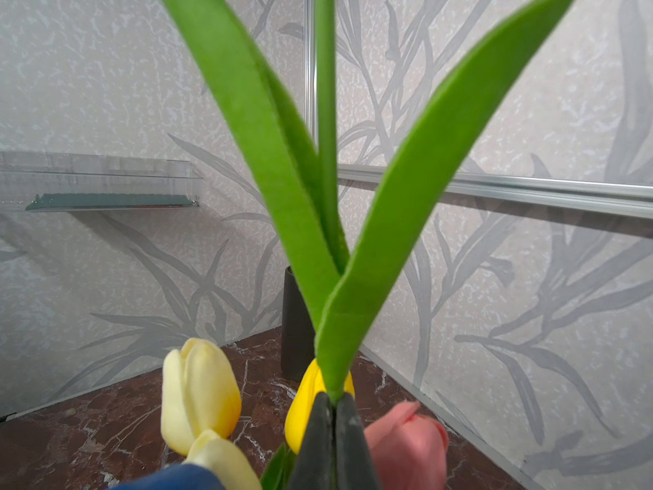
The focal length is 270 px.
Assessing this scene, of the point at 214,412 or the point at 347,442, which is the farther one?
the point at 214,412

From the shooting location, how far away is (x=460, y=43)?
0.42 m

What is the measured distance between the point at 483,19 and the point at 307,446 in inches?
20.91

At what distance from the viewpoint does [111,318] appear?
59.2 cm

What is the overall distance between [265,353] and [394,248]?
2.088 ft

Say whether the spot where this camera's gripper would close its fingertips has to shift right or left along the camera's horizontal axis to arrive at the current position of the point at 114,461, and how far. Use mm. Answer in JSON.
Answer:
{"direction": "left", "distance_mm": 312}

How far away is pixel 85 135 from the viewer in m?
0.51

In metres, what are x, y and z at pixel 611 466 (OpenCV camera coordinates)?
(0.358, 0.259, 0.337)

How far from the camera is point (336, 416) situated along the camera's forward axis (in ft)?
0.25

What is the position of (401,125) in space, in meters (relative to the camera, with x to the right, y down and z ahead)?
(0.145, -0.216, 0.529)

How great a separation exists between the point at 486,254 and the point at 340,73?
0.50 meters

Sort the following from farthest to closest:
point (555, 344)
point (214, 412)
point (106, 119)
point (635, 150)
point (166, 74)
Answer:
point (166, 74)
point (106, 119)
point (555, 344)
point (635, 150)
point (214, 412)

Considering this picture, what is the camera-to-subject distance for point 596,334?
1.103 feet

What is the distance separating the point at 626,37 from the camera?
0.943 ft

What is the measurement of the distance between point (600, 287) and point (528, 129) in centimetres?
20.6

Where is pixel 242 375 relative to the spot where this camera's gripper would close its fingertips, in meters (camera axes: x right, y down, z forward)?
(-0.174, 0.203, 0.478)

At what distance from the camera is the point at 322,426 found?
2.89 inches

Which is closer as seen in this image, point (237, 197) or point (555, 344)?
point (555, 344)

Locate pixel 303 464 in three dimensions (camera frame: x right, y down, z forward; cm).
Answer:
(-0.5, 4.7, 6.2)

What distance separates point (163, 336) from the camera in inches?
25.98

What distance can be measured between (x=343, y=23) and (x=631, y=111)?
54.3 cm

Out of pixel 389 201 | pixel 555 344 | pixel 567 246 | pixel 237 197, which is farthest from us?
pixel 237 197

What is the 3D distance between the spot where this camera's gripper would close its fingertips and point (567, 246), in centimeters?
40.4

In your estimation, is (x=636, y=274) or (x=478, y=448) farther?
(x=478, y=448)

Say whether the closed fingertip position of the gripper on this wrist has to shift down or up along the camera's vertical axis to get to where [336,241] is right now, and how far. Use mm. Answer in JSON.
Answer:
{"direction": "up", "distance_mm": 52}

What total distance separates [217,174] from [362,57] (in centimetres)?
40.3

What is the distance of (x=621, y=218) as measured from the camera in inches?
12.08
